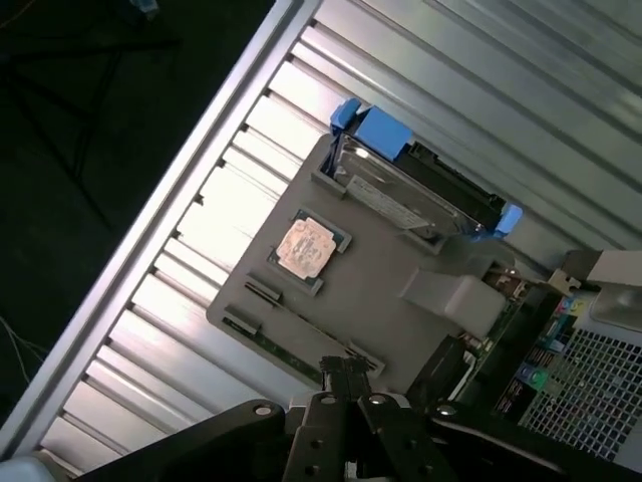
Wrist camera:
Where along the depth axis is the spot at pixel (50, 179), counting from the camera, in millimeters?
~1154 millimeters
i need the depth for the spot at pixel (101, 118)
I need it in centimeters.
~115.2 centimeters
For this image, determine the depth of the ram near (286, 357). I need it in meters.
~0.355 meters
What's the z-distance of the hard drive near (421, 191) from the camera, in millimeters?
~221 millimeters
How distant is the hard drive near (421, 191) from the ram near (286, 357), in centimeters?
~20.7 centimeters
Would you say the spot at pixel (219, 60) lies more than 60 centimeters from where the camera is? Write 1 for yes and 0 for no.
1
